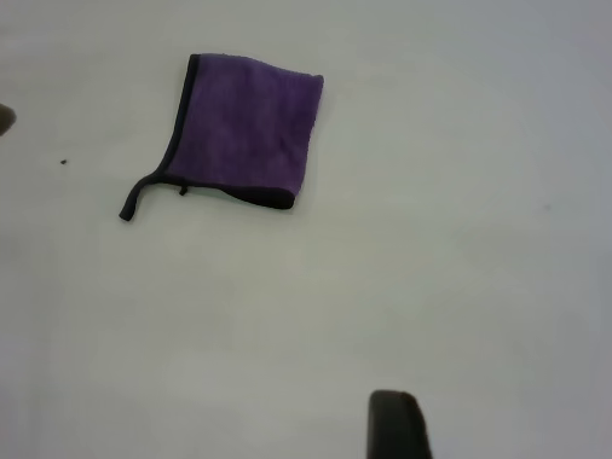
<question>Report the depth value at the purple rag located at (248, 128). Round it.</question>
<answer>About 0.57 meters</answer>
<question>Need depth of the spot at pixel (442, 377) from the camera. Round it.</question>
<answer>About 0.49 meters</answer>
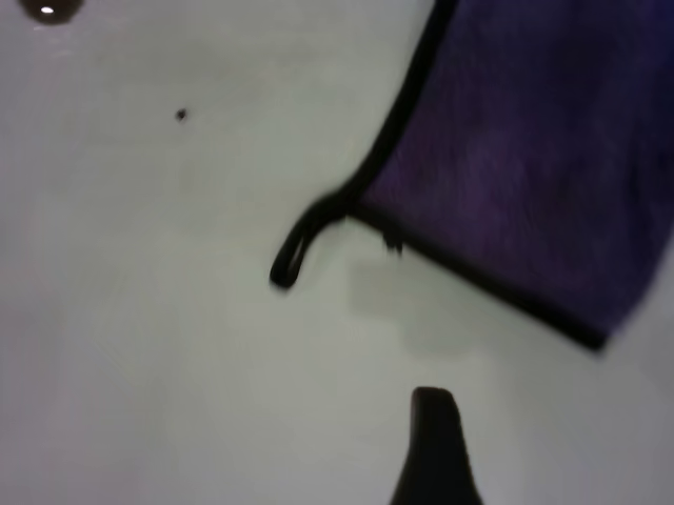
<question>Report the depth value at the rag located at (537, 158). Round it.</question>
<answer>About 0.24 meters</answer>
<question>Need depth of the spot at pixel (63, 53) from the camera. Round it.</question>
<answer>About 0.27 meters</answer>
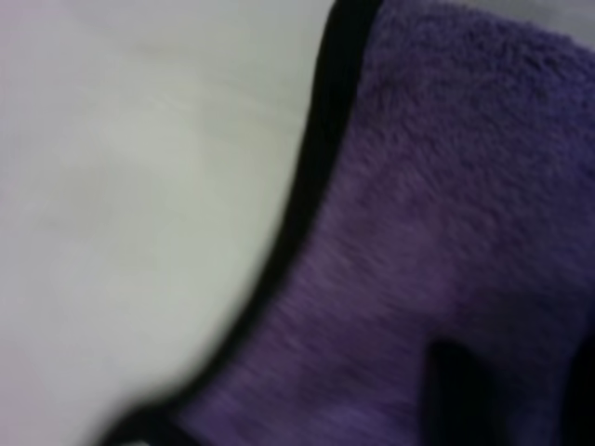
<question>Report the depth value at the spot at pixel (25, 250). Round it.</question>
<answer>About 0.16 meters</answer>
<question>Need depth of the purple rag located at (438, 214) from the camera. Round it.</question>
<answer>About 0.12 meters</answer>
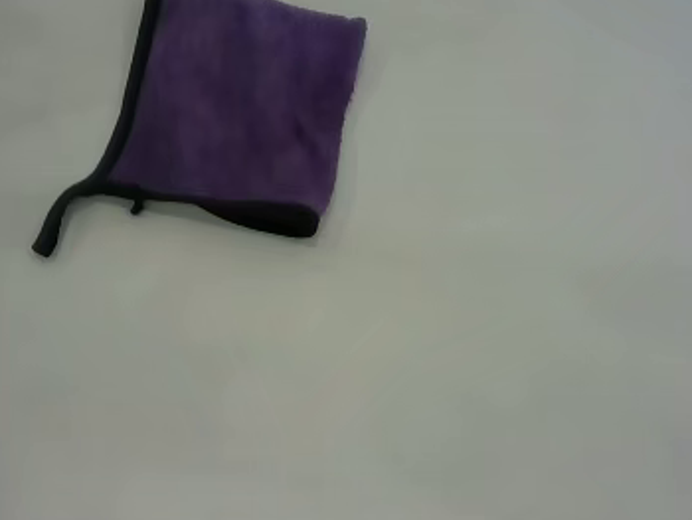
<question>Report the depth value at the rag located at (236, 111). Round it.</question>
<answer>About 0.57 meters</answer>
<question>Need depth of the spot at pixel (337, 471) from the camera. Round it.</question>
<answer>About 0.49 meters</answer>
